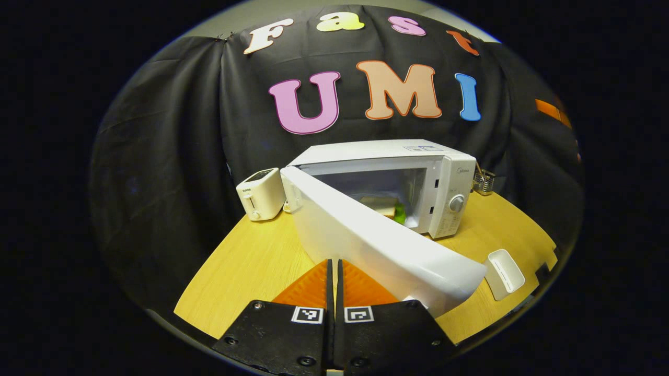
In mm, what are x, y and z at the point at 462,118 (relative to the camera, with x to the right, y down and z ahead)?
(601, -391, 532)

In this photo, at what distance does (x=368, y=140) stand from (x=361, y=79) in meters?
0.301

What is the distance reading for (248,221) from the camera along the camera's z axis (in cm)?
59.0

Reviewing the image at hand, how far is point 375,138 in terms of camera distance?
0.648 m

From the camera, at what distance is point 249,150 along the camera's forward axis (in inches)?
28.16

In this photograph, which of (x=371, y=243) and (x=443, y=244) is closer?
(x=371, y=243)

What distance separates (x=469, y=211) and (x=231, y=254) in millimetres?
814

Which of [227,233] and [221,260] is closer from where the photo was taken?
[221,260]

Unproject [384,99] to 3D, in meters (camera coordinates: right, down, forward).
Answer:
(0.202, -0.420, 0.551)

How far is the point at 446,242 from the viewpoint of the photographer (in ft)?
1.173

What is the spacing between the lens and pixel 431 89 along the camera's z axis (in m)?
0.489

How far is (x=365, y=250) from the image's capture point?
126 millimetres

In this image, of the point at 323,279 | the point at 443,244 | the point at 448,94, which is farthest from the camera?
the point at 448,94

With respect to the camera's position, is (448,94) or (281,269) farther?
(448,94)

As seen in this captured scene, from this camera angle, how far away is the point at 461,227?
0.394 m

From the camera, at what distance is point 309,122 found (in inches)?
25.65

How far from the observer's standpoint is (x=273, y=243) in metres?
0.462

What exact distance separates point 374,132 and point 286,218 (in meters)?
0.520

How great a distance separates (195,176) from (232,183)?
0.245 meters

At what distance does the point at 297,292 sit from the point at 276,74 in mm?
844

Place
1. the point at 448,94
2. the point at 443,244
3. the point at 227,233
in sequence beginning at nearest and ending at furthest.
the point at 443,244
the point at 448,94
the point at 227,233

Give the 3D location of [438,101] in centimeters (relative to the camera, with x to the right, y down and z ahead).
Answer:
(44.9, -44.6, 51.4)

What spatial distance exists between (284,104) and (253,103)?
0.160 metres
